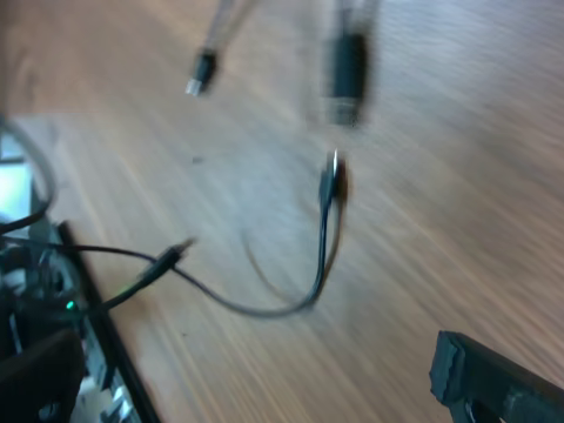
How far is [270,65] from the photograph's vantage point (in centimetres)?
21.4

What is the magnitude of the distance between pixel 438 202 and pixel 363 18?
0.09m

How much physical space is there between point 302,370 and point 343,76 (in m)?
0.17

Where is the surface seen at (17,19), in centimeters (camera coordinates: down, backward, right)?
(-31.8, -60.3, -43.8)

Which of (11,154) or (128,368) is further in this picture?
(11,154)

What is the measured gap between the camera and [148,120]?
0.32 metres

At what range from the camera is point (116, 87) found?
1.184ft

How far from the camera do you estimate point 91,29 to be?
1.265 feet

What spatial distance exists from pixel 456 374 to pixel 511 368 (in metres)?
0.02

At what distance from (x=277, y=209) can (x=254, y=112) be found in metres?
0.06

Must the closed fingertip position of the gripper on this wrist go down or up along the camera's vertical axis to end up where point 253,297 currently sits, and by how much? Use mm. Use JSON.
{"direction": "down", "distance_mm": 23}

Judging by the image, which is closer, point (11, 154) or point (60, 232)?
point (60, 232)

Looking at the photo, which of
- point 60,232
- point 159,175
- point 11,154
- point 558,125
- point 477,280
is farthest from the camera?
point 11,154

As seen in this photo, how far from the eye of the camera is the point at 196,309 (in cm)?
31.1

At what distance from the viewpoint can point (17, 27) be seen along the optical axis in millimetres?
610

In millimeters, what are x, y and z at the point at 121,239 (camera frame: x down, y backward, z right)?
(30, -405, -174)

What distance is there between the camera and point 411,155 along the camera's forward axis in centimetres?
16.4

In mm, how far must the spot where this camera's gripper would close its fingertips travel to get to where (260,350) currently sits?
173

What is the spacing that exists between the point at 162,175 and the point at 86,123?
185mm

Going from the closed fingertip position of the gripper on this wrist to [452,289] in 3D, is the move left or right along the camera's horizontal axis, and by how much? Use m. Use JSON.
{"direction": "right", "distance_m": 0.075}

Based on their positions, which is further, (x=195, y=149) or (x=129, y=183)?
(x=129, y=183)

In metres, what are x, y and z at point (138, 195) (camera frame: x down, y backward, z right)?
(-0.015, -0.361, -0.139)

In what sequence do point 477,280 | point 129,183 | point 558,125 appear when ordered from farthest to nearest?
point 129,183
point 477,280
point 558,125

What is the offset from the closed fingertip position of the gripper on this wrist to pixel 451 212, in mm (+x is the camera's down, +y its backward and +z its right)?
(-34, -60, 72)

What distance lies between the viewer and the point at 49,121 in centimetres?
54.5

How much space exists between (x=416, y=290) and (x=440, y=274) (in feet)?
0.04

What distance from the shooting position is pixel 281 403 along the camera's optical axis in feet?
0.82
